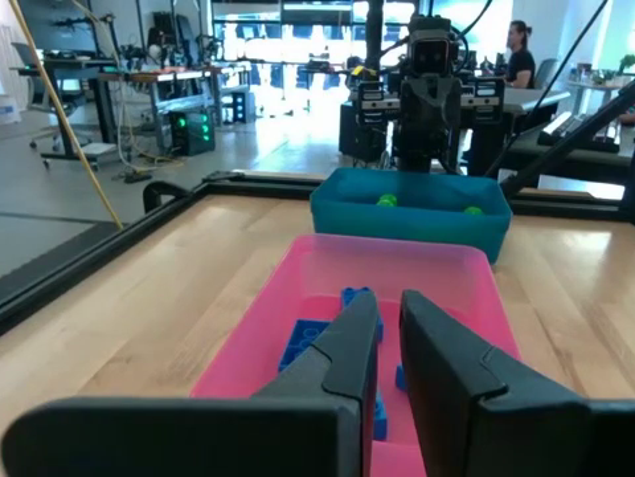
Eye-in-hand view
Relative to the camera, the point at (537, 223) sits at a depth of 66 cm.
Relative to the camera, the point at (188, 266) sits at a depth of 52 cm.
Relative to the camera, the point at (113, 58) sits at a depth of 415 cm.
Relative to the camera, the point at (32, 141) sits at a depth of 497 cm.
